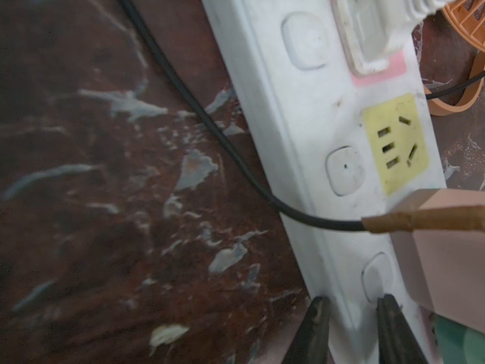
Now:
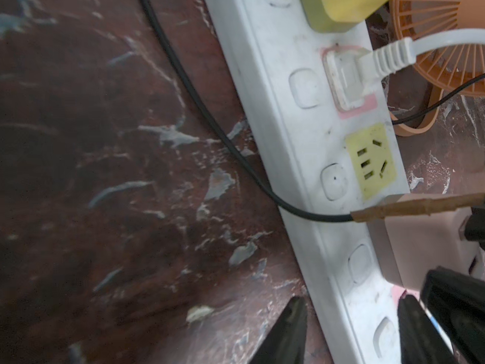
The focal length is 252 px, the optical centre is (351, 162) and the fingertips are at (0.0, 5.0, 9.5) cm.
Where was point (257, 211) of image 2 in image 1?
[247, 205]
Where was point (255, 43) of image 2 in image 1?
out of view
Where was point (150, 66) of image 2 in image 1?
[95, 9]
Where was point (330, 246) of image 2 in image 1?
[338, 256]
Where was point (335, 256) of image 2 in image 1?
[343, 269]
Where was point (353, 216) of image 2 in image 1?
[366, 225]
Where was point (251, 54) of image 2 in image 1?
out of view
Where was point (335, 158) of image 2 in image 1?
[346, 138]
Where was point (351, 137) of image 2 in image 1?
[370, 111]
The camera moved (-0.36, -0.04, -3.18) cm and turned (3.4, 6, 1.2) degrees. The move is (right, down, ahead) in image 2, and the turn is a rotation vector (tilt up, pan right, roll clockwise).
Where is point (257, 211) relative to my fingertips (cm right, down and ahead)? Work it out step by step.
In image 1: (247, 205)
Lens distortion: small
Corrected for the turn = (247, 205) rotated by (-3.4, -6, -1.2) degrees = (214, 226)
Parallax in x = 214 - 257 = -43 px
Pixels from centre = 214 - 351 = -137 px
Depth = (focal length · move right - pixels from centre · move ahead) / parallax = (252 · (-0.36) - (-137) · (-3.18)) / (-43) = (-90.72 - 435.66) / (-43) = -526.38 / (-43) = 12.2 cm
Right of the camera ≈ -4.6 cm
Down from the camera ≈ 2.2 cm
From the fingertips = (right, down, depth) - fingertips = (-4.6, 2.2, 12.2) - (0.0, 5.0, 9.5) = (-4.6, -2.8, 2.7) cm
If I closed now, would that point be between the fingertips? no
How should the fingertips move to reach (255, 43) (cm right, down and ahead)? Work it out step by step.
In image 1: out of view, so can't triangulate
Depth ≈ 10.0 cm
Right of the camera ≈ -3.8 cm
Down from the camera ≈ -4.4 cm
From the fingertips = (right, down, depth) - fingertips = (-3.8, -4.4, 10.0) - (0.0, 5.0, 9.5) = (-3.8, -9.4, 0.5) cm
If I closed now, would that point be between the fingertips? no
